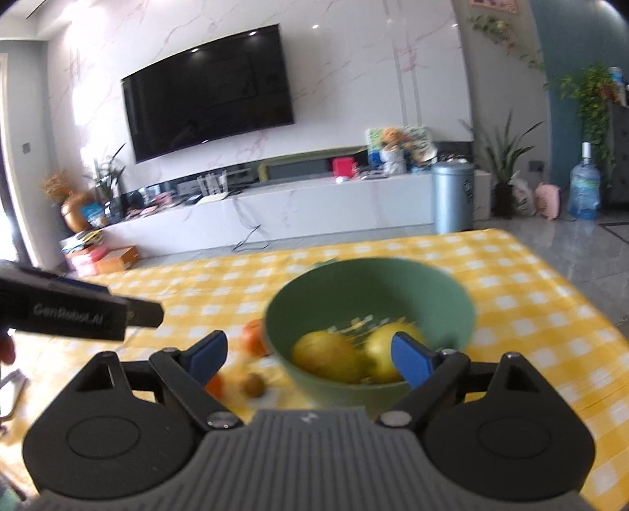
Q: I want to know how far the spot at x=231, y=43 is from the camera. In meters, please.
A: 1.408m
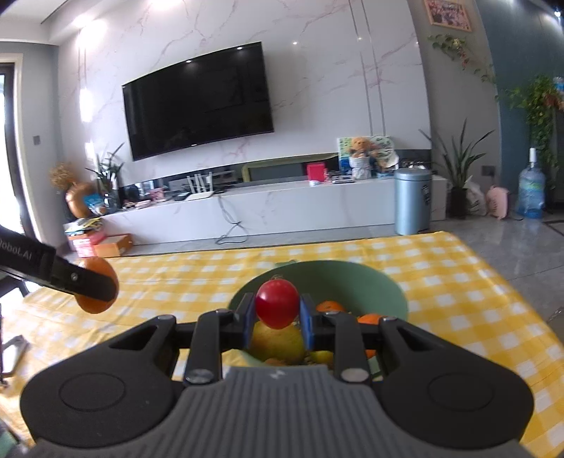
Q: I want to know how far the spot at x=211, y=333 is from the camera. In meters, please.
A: 0.079m
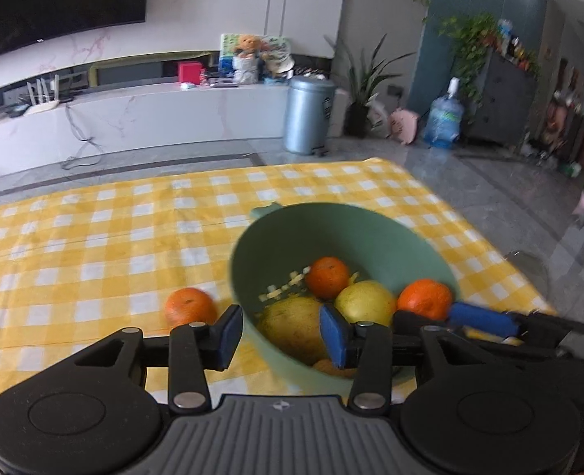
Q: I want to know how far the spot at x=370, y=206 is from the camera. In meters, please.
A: 0.470m
